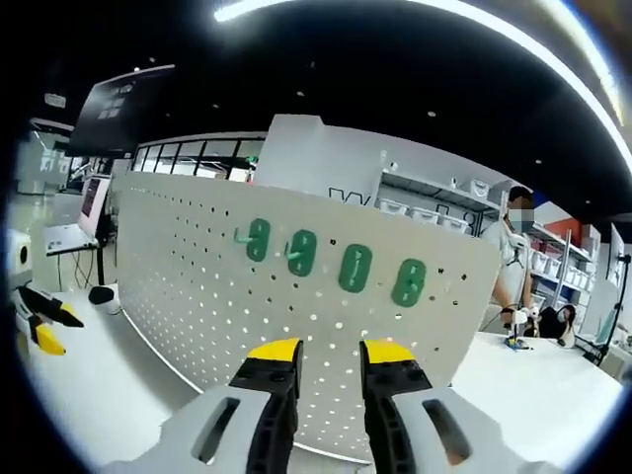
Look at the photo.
Find the distance between point [458, 351] and the camera.
It's about 16.2 centimetres away.
Pick the nearer of point [497, 273] and point [335, 372].
Point [497, 273] is closest.
Could you estimate how far point [494, 216] is from the camera?
211.8 centimetres or so.
depth from camera for point [224, 196]
Maybe 22.0 centimetres.
